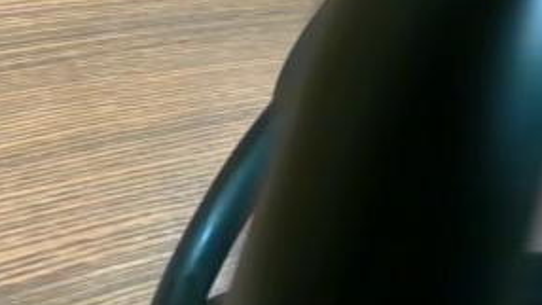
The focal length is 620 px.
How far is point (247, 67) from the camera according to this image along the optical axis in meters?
0.35

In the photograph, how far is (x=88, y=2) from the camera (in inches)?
12.27

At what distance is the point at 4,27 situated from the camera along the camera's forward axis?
283mm

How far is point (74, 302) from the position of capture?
254 mm

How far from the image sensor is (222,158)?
31.8 cm

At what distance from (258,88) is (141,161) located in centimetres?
8.6

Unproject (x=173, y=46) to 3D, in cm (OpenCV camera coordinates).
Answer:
(-5.3, -5.7, 32.8)

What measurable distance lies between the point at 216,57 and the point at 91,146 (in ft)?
0.30

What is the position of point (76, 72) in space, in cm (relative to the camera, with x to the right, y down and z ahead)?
(-9.6, -4.0, 29.4)

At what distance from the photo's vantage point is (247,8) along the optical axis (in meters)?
0.36

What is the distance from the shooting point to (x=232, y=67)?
342 mm

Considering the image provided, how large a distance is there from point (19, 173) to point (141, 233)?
2.46 inches

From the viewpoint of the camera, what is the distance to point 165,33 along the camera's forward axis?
1.078 ft

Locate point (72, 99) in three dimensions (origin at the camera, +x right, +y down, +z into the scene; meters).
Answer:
(-0.096, -0.026, 0.288)

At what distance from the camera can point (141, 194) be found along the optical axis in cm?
28.8

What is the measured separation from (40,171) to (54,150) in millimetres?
12
